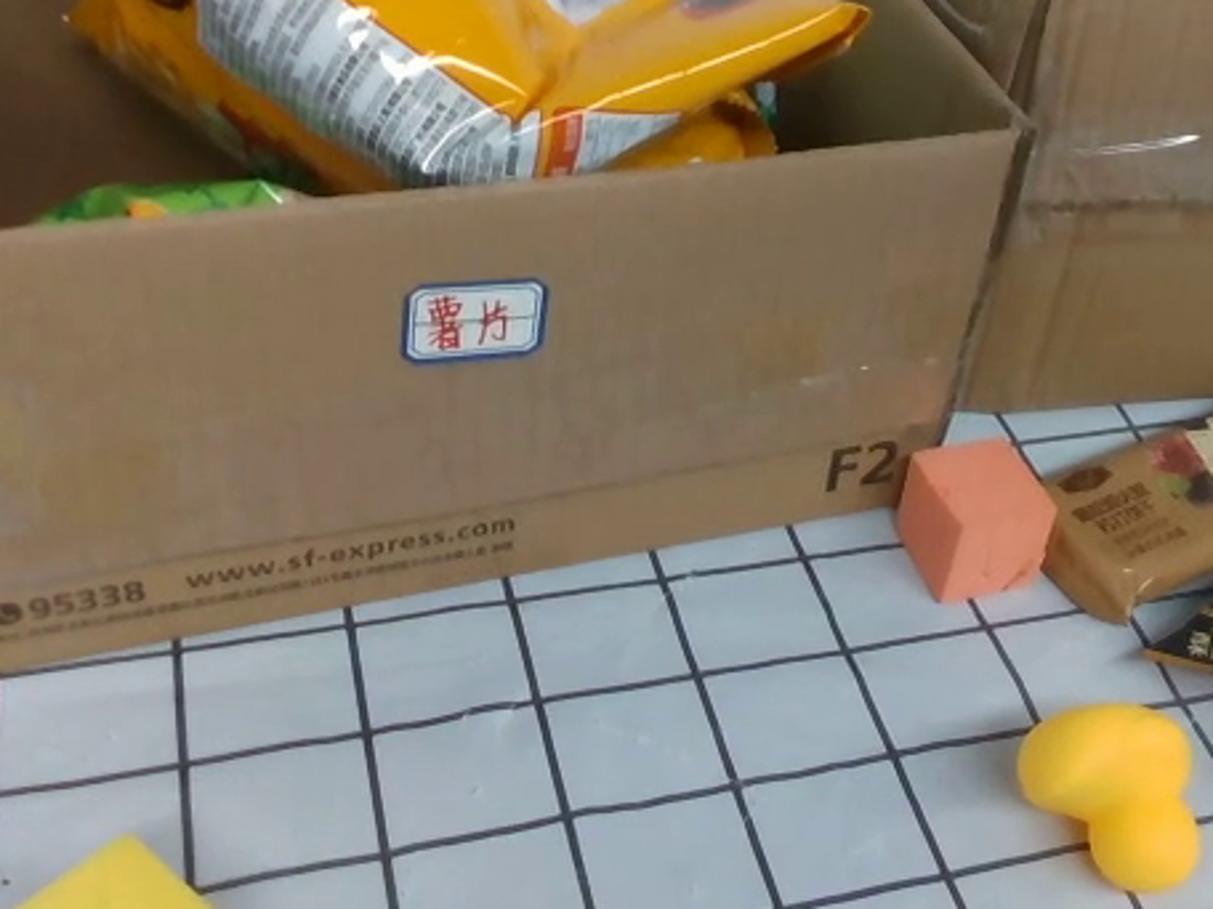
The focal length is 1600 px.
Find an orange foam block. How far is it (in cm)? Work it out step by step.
Location: (977, 516)
Endpoints: (900, 531), (1055, 509)
Size in the image = √((1055 − 900)² + (531 − 509)²) = 157 px
Actual size ≈ 5.1 cm
Depth = focal length × actual size ÷ size in the image = 1600 × 5.1 ÷ 157 = 52.0 cm
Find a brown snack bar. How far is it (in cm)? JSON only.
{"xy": [1177, 506], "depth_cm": 54.9}
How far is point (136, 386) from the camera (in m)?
0.39
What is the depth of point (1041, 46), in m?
0.49
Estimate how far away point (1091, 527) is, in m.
0.54
